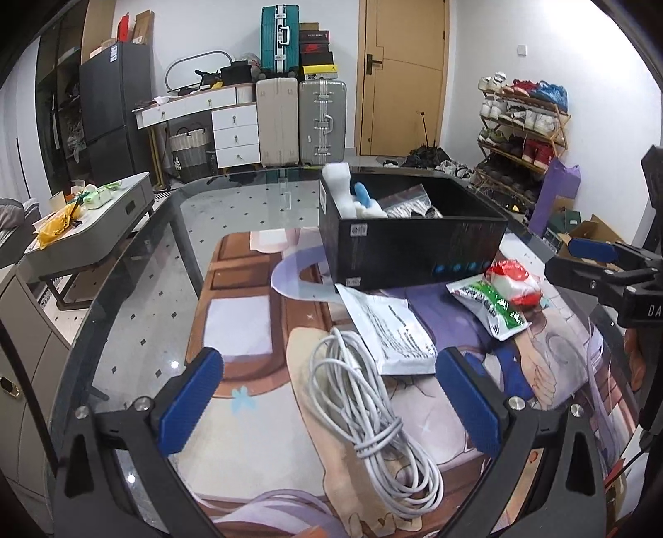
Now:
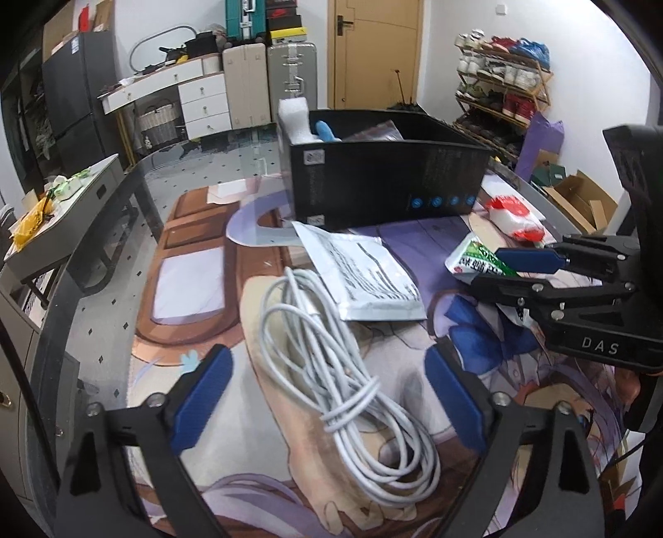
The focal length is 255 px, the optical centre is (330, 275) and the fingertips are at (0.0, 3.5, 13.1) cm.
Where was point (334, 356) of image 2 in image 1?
[371, 402]
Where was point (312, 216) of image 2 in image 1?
[351, 277]
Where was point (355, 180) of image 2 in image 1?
[390, 250]
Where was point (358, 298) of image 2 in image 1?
[390, 356]
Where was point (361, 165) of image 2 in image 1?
[397, 238]
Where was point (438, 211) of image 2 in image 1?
[457, 274]
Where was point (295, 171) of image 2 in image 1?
[341, 240]
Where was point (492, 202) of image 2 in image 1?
[495, 268]
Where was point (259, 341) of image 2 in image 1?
[307, 386]
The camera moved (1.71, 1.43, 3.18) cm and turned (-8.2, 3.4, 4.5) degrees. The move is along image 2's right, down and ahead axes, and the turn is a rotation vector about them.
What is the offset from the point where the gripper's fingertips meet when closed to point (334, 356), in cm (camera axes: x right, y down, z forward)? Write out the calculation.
Same point in image 1: (371, 402)
Lens distortion: too large to triangulate
Depth by eye ≈ 9.8 cm
Right of the camera ≈ 0.2 cm
Down from the camera ≈ 3.3 cm
Offset = (right, down, depth) - fingertips = (0.2, 3.3, 9.8) - (0.0, 3.5, 13.1) = (0.2, -0.2, -3.3) cm
Between the fingers? maybe
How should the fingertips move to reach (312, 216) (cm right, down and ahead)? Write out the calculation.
Same point in image 1: (351, 277)
Lens distortion: small
Without the rotation = (351, 277) rotated by (8.2, -3.4, -4.5) degrees = (335, 239)
Shift in x = 335 - 312 = 23 px
Pixels from centre = 335 - 330 = 5 px
Depth = (focal length · move right - pixels from centre · move ahead) / shift = (255 · 1.71 - 5 · 3.18) / 23 = (436.05 - 15.9) / 23 = 420.15 / 23 = 18.3 cm
Right of the camera = (x - centre x) · depth / focal length = (312 - 330) · 18.3 / 255 = -1.3 cm
Down from the camera = (y - centre y) · depth / focal length = (216 - 275) · 18.3 / 255 = -4.2 cm
Offset = (right, down, depth) - fingertips = (-1.3, -4.2, 18.3) - (0.0, 3.5, 13.1) = (-1.3, -7.7, 5.2) cm
Between the fingers? no
